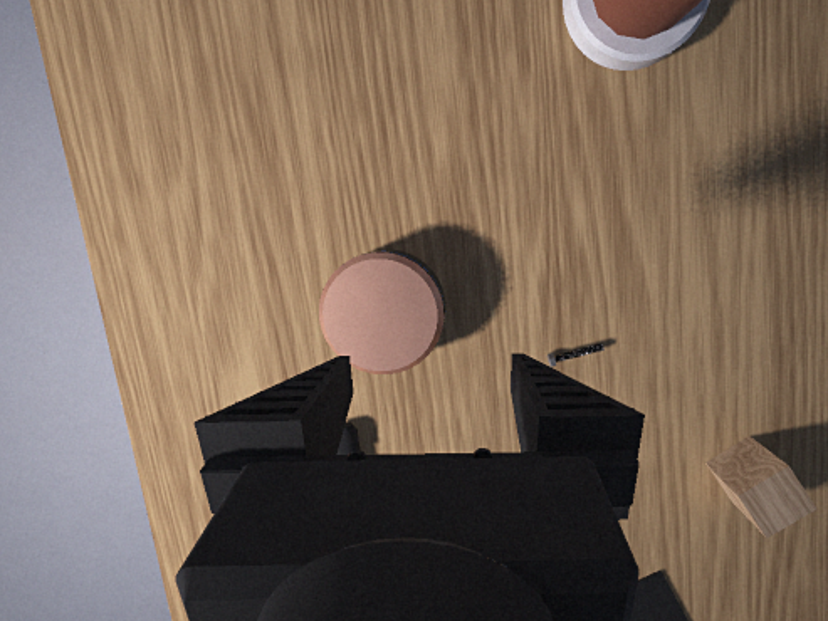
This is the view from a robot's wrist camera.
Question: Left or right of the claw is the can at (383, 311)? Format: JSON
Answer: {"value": "left"}

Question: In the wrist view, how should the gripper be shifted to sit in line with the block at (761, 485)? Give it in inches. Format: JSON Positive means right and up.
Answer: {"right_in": 8.7, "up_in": -5.3}

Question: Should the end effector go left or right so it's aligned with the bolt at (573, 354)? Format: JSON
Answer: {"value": "right"}

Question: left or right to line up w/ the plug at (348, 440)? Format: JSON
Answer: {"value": "left"}

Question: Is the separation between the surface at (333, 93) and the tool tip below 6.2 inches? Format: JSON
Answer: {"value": false}

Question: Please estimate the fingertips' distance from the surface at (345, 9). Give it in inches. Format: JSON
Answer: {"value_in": 10.1}

